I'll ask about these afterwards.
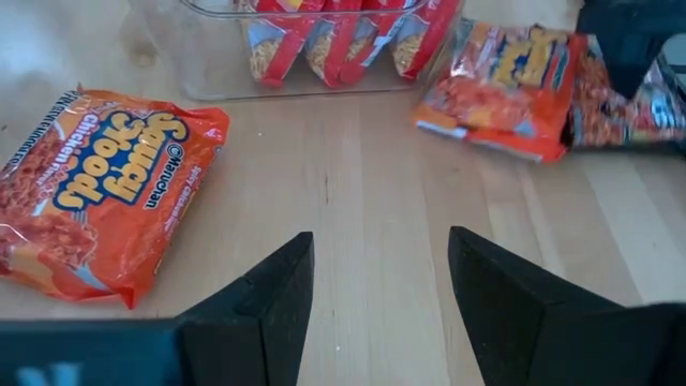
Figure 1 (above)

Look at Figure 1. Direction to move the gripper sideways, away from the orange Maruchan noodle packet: right.
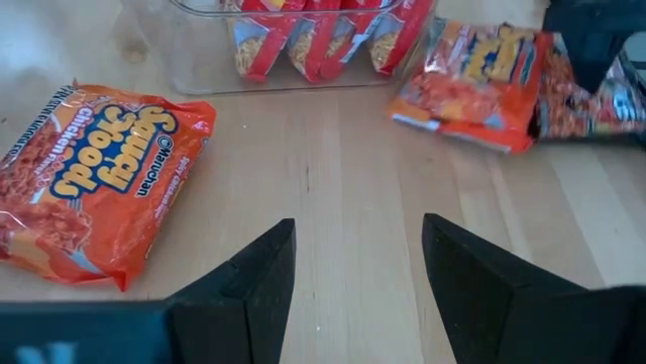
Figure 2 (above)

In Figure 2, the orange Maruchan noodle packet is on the left.
